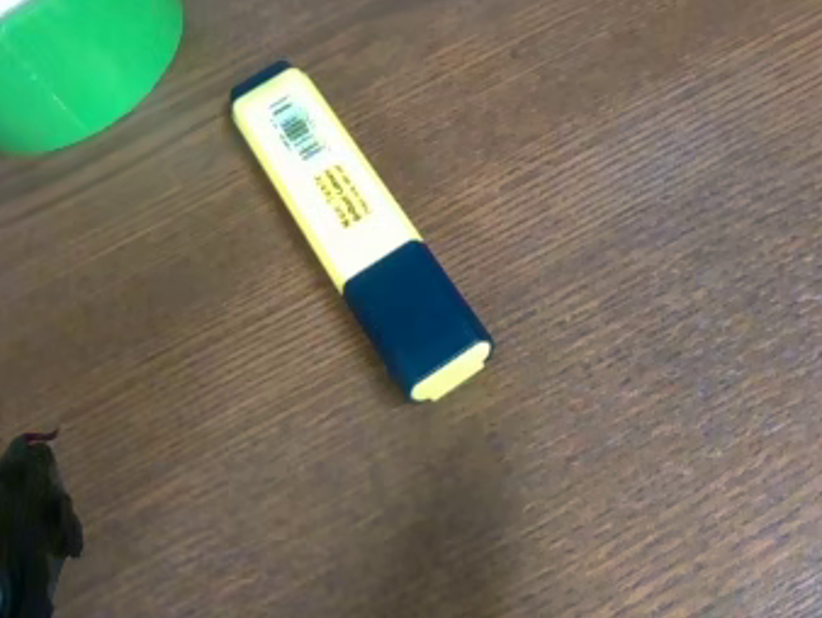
the green roll sideways correction (centimetres):
left 12.2
the yellow highlighter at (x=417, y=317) fingertip range (centimetres):
9.5
forward gap from the gripper tips along the tool axis to the green roll (centimetres):
15.1
